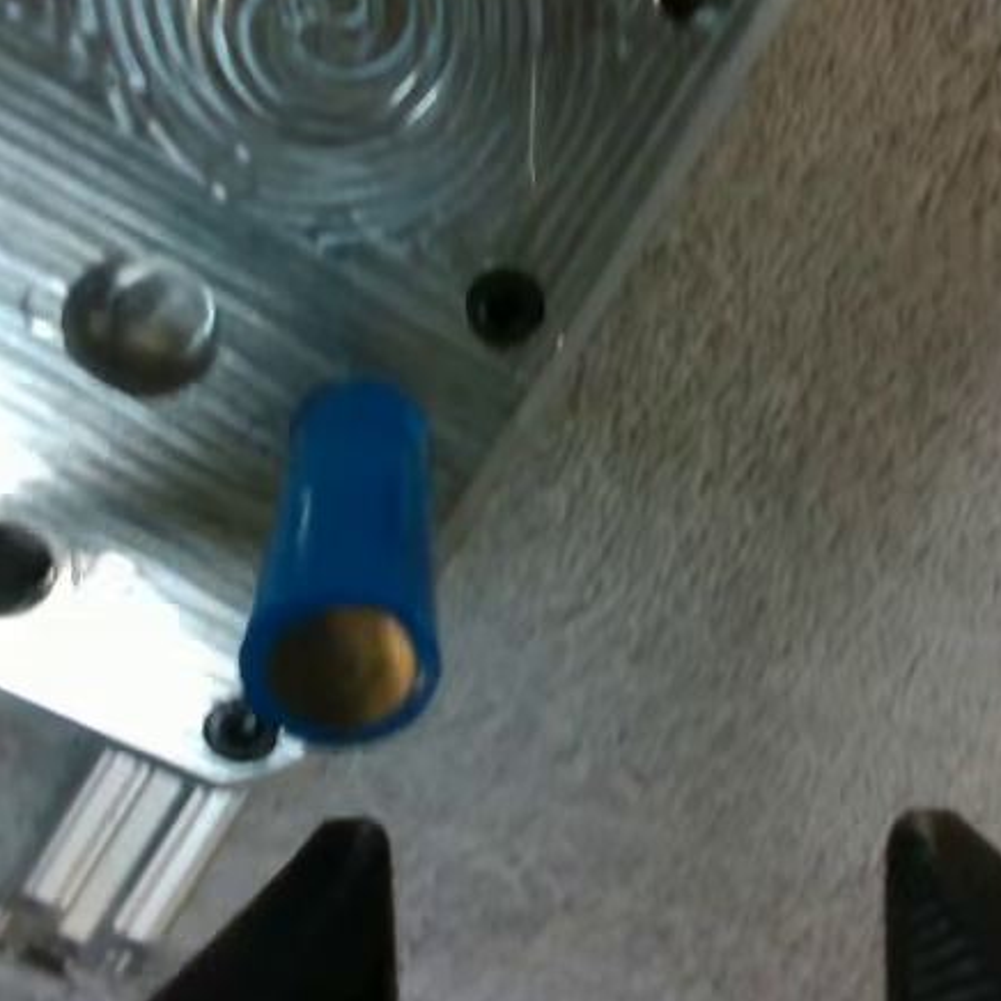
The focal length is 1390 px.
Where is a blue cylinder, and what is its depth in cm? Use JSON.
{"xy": [340, 653], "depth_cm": 12.7}
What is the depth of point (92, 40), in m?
0.166
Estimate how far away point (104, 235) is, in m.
0.171
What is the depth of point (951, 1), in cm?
24.5
